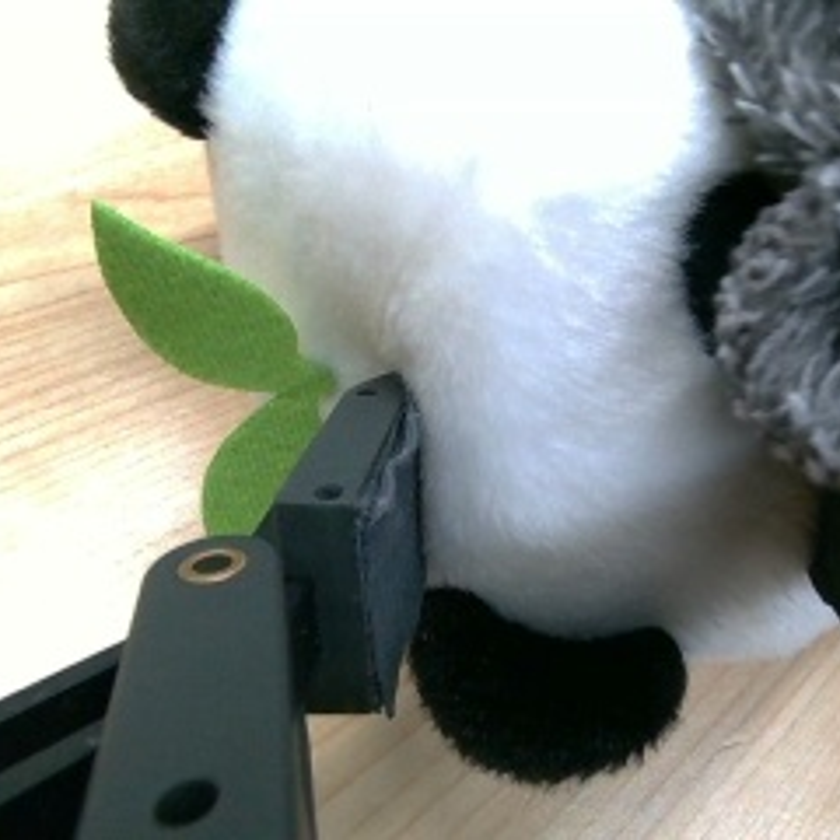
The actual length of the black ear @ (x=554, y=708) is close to 3.0 cm.
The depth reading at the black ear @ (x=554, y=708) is 8.2 cm.
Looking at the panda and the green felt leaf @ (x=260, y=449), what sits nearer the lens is the panda.
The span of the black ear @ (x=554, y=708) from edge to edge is 1.6 cm.
